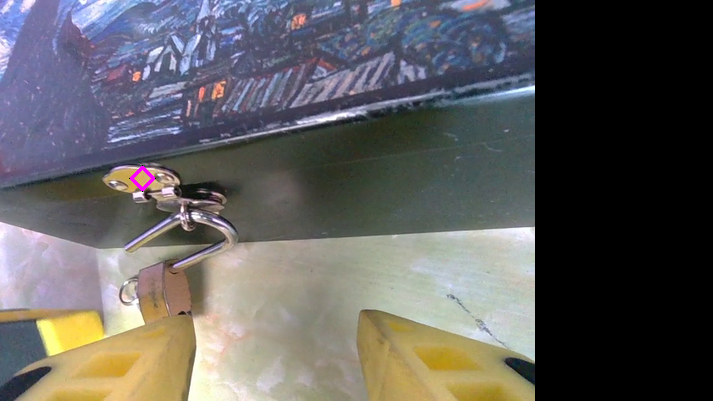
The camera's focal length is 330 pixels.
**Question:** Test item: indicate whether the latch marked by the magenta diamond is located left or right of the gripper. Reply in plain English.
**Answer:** Aligning the TCP with the latch marked by the magenta diamond requires a shift to the left.

